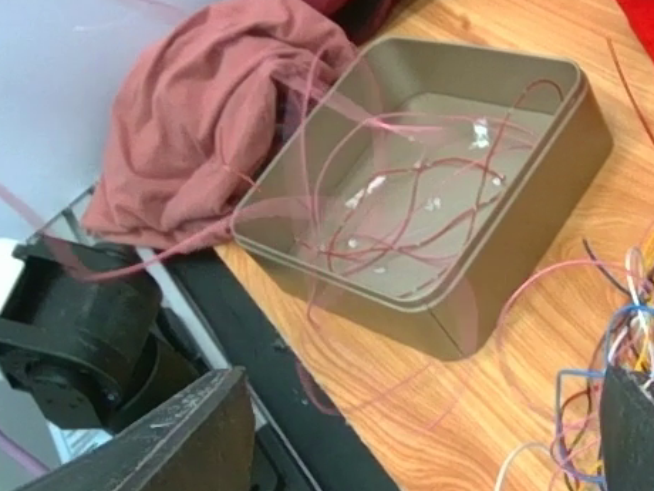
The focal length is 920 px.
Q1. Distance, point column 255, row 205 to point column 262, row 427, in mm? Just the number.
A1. 147

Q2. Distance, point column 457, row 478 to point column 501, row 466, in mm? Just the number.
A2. 25

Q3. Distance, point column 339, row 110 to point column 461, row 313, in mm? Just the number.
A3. 212

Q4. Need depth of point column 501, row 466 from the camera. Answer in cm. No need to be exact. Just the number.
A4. 46

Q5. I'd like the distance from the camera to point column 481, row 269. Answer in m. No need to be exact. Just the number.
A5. 0.49

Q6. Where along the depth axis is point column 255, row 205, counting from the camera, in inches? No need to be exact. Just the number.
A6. 24

